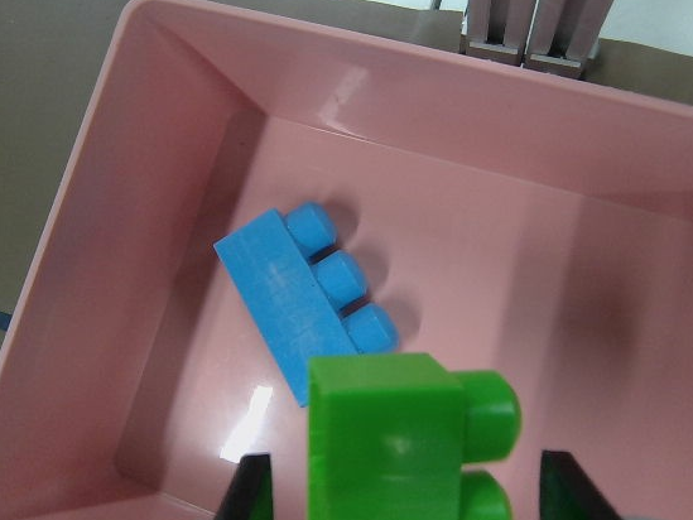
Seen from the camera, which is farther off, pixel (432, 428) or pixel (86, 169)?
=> pixel (86, 169)
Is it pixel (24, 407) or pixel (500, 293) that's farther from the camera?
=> pixel (500, 293)
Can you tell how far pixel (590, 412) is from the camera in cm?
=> about 28.8 cm
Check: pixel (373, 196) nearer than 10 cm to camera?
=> no
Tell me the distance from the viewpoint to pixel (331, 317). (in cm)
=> about 28.3 cm
